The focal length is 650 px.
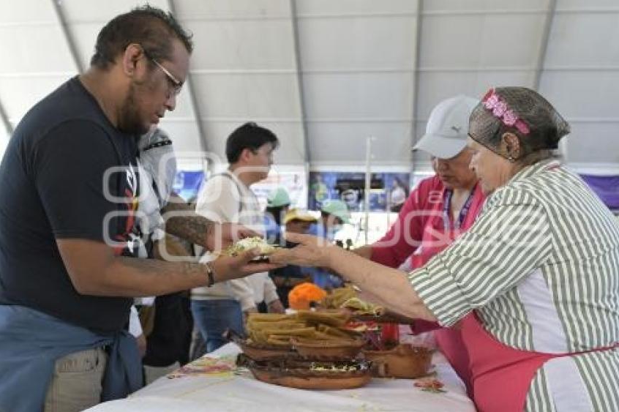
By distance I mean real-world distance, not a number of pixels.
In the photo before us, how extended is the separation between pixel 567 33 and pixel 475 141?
997 centimetres

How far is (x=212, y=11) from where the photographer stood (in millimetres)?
11037

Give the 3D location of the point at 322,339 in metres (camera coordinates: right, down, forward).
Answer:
(0.04, 0.41, 2.02)

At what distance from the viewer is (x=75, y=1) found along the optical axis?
11186mm

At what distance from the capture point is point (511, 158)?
1.77 meters

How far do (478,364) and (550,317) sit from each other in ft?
0.92

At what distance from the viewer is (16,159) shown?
1587mm

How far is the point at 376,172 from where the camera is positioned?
1246cm

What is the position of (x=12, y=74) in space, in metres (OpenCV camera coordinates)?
(-5.53, -2.45, 12.15)

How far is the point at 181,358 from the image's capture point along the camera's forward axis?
3762 millimetres

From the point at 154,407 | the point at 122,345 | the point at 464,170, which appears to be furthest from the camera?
the point at 464,170

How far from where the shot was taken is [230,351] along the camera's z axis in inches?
94.0

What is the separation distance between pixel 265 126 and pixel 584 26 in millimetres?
5781

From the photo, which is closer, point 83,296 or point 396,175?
point 83,296

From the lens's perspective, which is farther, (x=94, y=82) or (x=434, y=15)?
(x=434, y=15)

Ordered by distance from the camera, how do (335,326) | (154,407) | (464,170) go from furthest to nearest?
(464,170), (335,326), (154,407)

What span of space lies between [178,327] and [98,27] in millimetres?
9321

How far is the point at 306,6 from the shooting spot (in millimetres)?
10787

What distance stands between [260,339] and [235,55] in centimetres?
1000

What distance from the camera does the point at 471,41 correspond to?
10991mm

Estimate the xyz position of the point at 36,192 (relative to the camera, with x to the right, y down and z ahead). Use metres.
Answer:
(-0.66, -0.03, 1.58)

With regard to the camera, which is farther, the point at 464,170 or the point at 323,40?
the point at 323,40

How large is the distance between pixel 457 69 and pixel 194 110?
489cm
